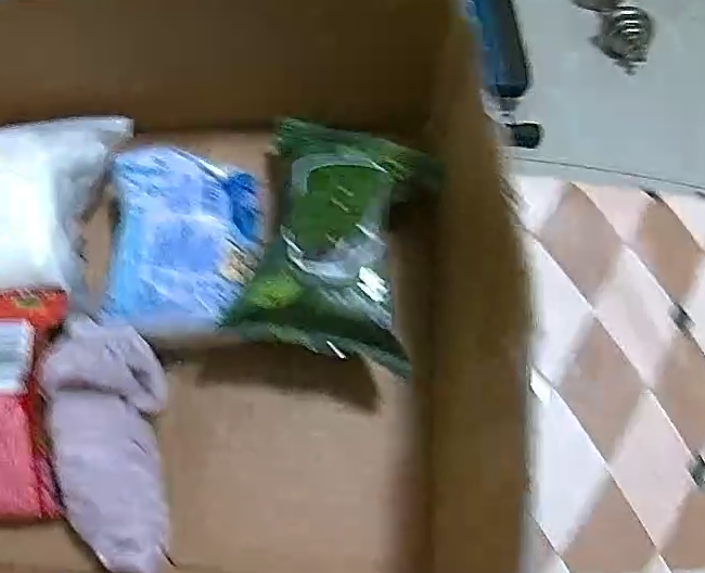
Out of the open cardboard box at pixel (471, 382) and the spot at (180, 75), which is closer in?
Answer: the open cardboard box at pixel (471, 382)
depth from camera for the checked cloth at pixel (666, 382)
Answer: 0.334 m
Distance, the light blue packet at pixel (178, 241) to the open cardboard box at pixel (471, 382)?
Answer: 0.139 m
